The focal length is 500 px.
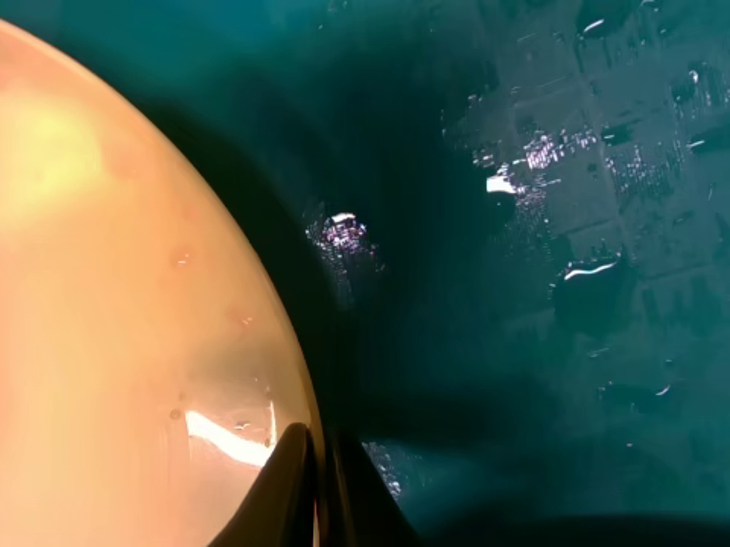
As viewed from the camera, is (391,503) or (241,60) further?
(241,60)

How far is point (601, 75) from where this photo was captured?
0.09 metres

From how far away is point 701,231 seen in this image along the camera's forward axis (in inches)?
3.72

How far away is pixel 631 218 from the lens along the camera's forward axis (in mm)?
95

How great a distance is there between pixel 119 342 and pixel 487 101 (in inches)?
3.66

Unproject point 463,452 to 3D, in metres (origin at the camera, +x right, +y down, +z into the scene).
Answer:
(0.020, 0.037, 0.106)

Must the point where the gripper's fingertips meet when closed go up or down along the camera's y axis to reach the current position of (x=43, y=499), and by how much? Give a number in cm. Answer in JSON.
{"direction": "down", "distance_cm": 2.2}

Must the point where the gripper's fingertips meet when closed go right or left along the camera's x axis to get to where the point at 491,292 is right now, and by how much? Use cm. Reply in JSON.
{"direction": "right", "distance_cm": 3.4}

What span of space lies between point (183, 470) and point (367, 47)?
99 mm

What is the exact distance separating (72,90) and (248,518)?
0.09 metres

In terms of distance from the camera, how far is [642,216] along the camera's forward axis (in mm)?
95

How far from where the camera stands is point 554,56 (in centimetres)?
9.1

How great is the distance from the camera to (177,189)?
10.0 cm

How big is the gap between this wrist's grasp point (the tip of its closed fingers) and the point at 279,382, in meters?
0.02

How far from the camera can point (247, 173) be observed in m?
0.10

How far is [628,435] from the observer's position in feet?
0.34

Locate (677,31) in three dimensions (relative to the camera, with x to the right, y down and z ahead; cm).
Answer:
(5.3, -4.1, 8.9)

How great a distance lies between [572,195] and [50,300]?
4.49 inches

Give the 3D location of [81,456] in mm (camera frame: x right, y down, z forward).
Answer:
(-69, 44, 113)

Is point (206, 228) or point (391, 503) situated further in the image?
point (206, 228)

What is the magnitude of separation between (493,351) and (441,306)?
0.01 metres

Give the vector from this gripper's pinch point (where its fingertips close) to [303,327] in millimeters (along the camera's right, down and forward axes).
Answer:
(-4, -23, 9)

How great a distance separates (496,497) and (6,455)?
0.12 meters

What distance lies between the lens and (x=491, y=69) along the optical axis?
0.09 meters
